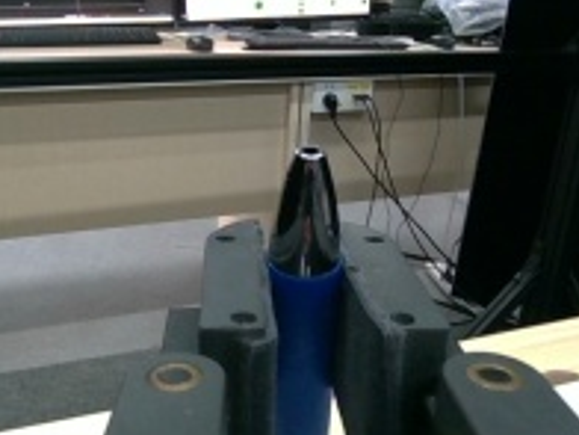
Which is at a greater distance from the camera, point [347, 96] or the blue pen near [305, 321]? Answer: point [347, 96]
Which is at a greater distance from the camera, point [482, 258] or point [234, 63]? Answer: point [482, 258]
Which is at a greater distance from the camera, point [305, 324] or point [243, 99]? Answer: point [243, 99]
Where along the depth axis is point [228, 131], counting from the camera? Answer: about 1.63 metres
